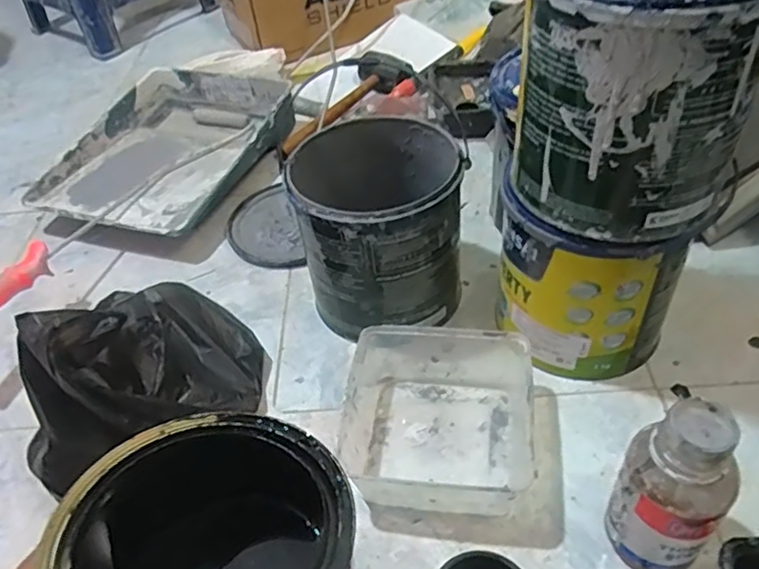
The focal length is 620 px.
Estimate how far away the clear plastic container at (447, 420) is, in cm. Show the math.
Endpoints: (340, 420), (532, 420)
True size ≈ 18.1 cm
Size in the image = 532 − 340 = 192 px
Distance = focal length × true size ÷ size in the image = 620 × 18.1 ÷ 192 = 58.4 cm
